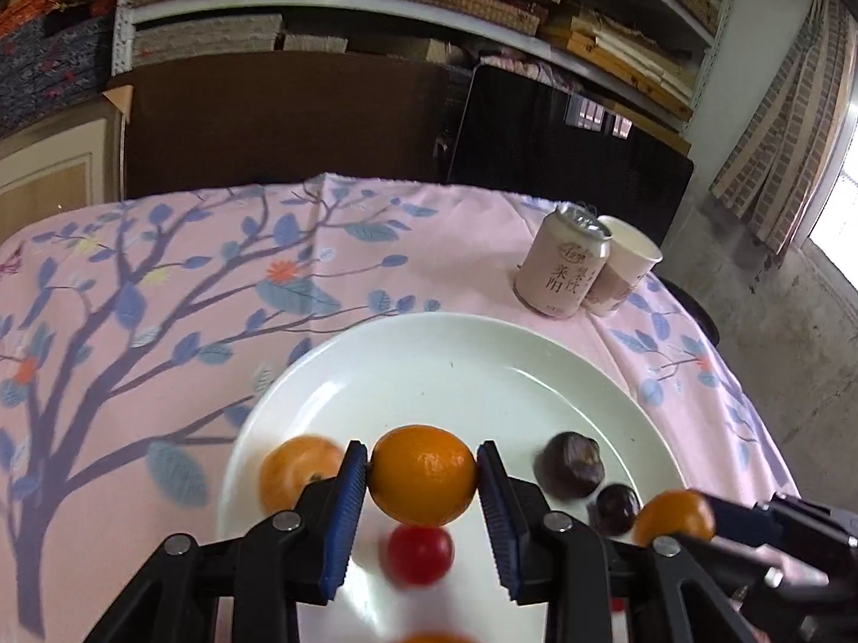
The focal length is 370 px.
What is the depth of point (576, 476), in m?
0.181
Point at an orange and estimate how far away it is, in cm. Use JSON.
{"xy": [420, 468], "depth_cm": 10.8}
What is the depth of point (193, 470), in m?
0.159
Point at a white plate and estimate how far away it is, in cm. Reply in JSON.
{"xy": [480, 379], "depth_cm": 23.3}
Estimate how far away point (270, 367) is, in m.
0.215
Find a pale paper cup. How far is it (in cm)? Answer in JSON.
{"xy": [634, 254], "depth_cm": 28.2}
